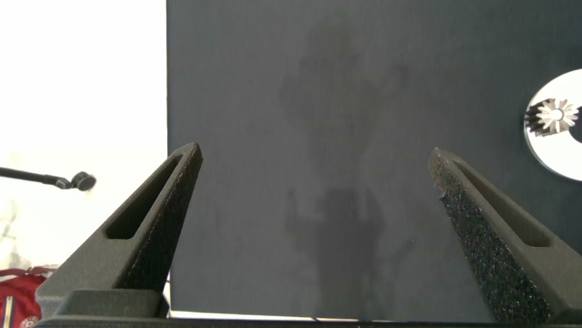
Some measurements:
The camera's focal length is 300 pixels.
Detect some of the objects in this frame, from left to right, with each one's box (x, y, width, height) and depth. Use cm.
white round disc: [524, 69, 58, 112], 37.1 cm
silver metal gear: [527, 98, 51, 39], 36.0 cm

